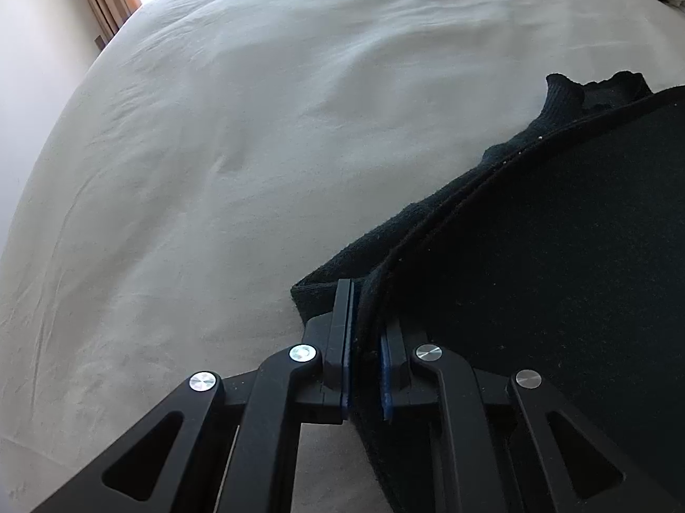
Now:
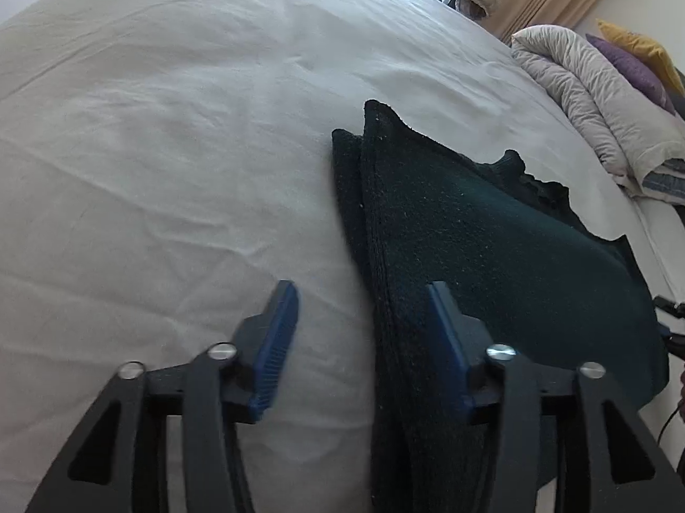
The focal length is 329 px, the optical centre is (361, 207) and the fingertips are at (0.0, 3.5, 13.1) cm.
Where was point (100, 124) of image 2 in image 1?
[94, 421]
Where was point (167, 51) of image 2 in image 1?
[97, 276]
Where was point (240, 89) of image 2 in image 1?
[174, 282]
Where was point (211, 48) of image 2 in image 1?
[131, 232]
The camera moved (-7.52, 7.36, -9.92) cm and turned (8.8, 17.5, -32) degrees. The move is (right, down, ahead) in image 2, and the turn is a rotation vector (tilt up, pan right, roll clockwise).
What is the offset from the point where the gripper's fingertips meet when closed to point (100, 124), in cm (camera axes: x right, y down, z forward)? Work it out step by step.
Match in image 1: (94, 421)
Lens distortion: too large to triangulate
Depth by eye ≈ 13.7 cm
Right of the camera ≈ -14.7 cm
Down from the camera ≈ -4.7 cm
Offset = (right, down, depth) - fingertips = (-14.7, -4.7, 13.7) - (0.0, 3.5, 13.1) = (-14.7, -8.2, 0.6) cm
Would closing now pinch that exact spot? no
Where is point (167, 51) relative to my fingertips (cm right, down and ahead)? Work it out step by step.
Match in image 1: (97, 276)
Lens distortion: too large to triangulate
Depth by eye ≈ 20.2 cm
Right of the camera ≈ -15.1 cm
Down from the camera ≈ -12.2 cm
Offset = (right, down, depth) - fingertips = (-15.1, -12.2, 20.2) - (0.0, 3.5, 13.1) = (-15.1, -15.7, 7.1) cm
Would closing now pinch that exact spot? no
